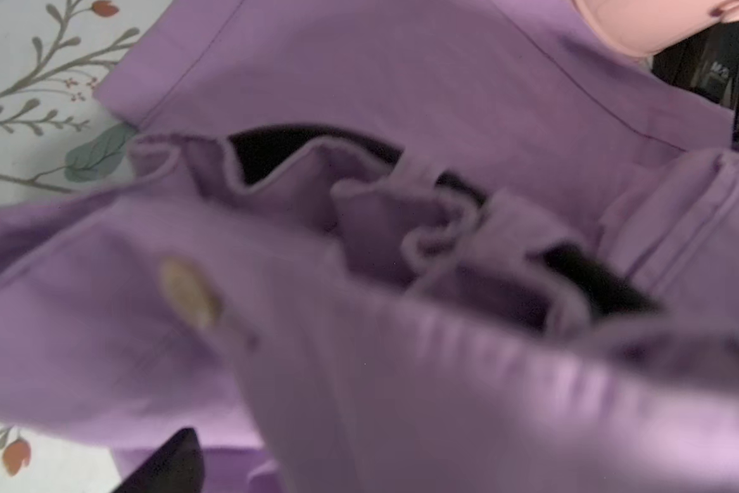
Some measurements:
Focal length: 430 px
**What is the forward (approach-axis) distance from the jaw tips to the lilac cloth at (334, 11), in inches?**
6 inches

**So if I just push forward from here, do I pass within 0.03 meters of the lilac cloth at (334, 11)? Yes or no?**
no

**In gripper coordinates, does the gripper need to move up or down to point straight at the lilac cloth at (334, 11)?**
up

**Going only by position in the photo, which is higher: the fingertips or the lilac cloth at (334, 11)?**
the lilac cloth at (334, 11)

